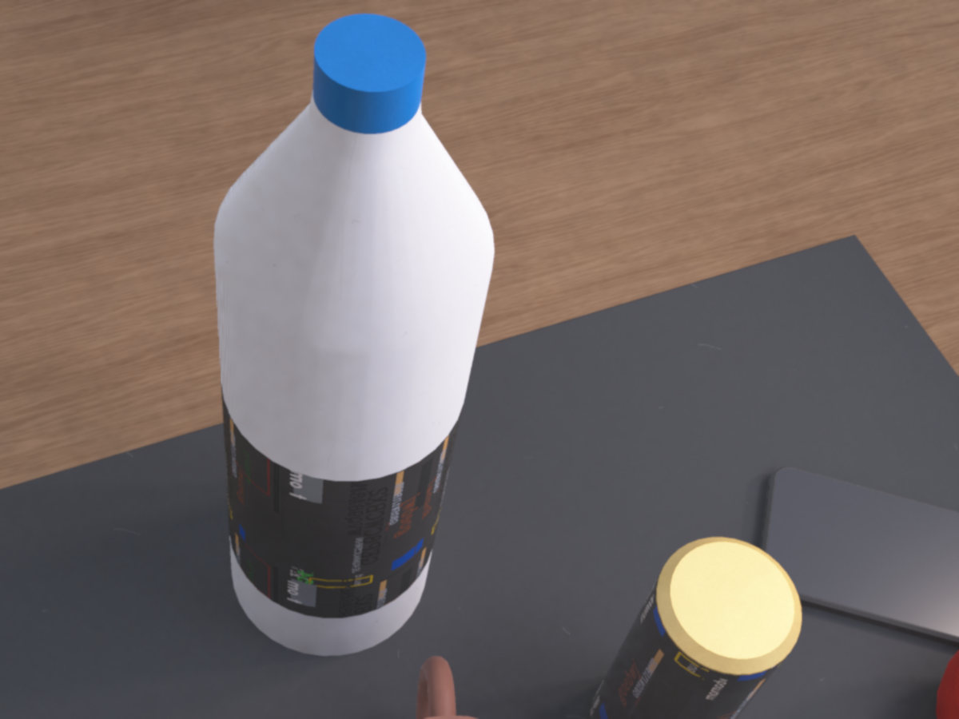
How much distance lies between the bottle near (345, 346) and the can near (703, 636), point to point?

170 mm

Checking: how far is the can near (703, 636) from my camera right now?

476 mm

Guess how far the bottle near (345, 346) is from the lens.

405 mm

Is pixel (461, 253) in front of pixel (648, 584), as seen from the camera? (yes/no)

yes

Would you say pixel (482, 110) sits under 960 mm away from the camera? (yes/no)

no

